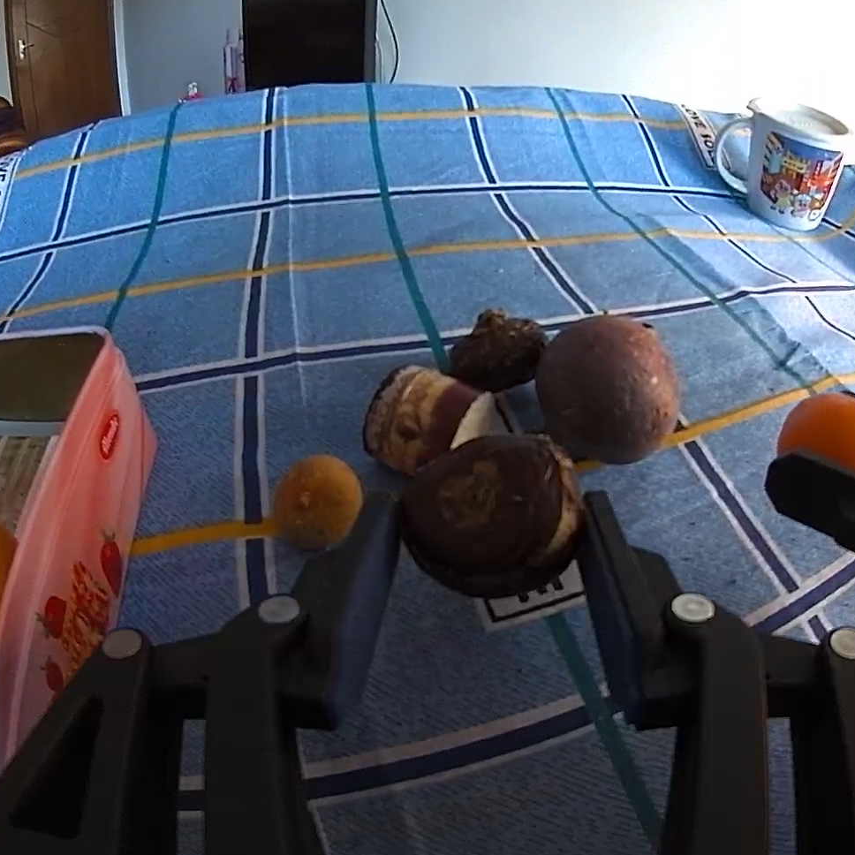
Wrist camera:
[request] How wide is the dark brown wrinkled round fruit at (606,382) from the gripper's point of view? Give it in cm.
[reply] 4.5 cm
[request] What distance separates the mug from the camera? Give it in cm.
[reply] 37.2 cm
